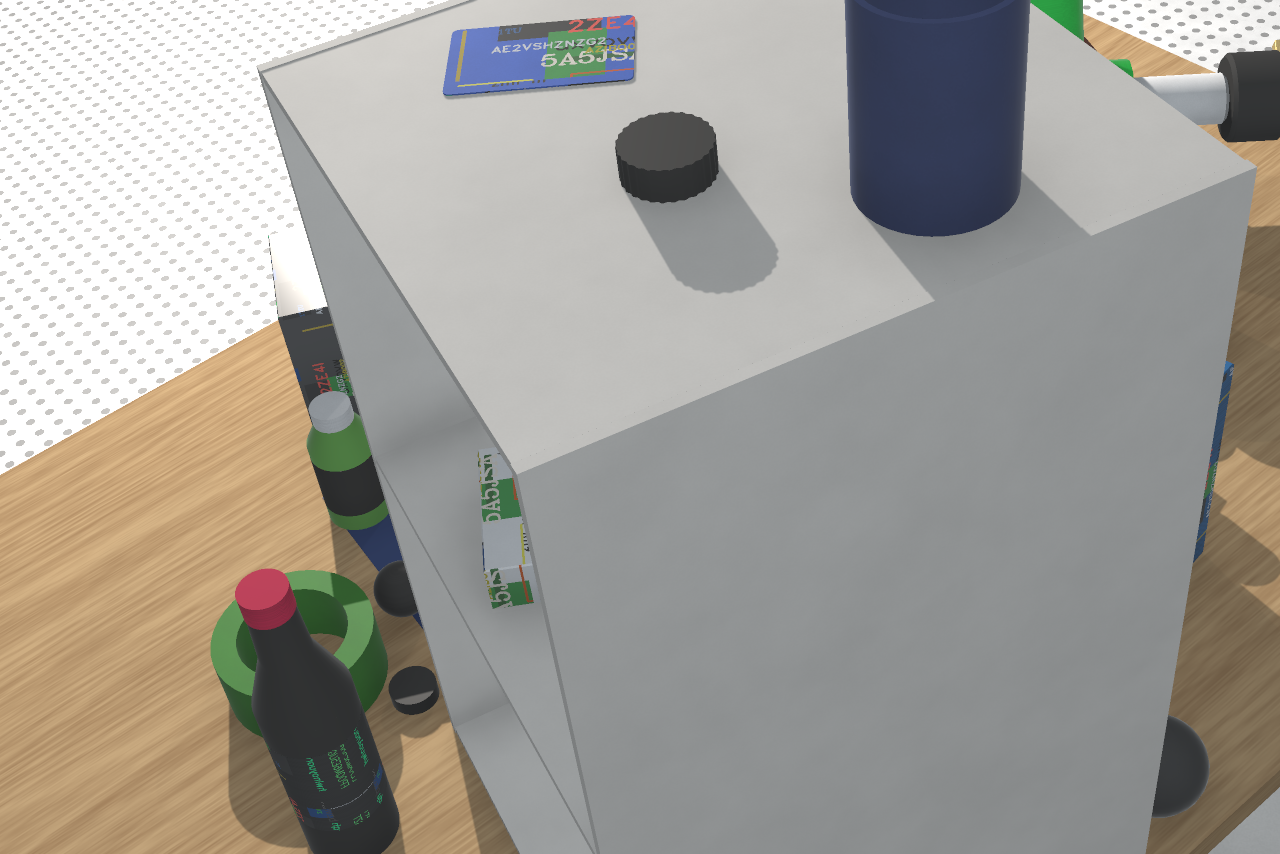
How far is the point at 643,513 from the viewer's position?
660 millimetres

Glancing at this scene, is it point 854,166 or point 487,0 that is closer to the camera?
point 854,166

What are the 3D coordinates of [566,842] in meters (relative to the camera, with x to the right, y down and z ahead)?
(-0.046, 0.257, 1.105)

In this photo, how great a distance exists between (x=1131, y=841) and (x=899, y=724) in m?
0.264

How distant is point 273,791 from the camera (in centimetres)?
116.3

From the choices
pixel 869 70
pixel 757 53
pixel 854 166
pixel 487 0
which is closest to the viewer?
pixel 869 70

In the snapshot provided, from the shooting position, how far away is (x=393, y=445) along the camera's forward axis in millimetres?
1004

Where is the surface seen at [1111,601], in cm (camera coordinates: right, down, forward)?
(22.4, 8.3, 84.7)

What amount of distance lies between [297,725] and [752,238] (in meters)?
0.467

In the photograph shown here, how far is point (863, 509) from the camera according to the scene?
0.718 meters

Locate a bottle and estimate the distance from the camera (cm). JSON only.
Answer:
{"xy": [315, 726], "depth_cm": 102.1}

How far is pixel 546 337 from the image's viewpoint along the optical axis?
67.0cm

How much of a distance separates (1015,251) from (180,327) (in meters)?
2.002

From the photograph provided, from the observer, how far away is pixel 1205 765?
1.051m

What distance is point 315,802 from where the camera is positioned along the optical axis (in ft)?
3.502

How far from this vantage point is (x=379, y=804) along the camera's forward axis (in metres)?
1.098

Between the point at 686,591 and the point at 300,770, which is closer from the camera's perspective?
the point at 686,591

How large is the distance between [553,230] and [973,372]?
17.6 centimetres
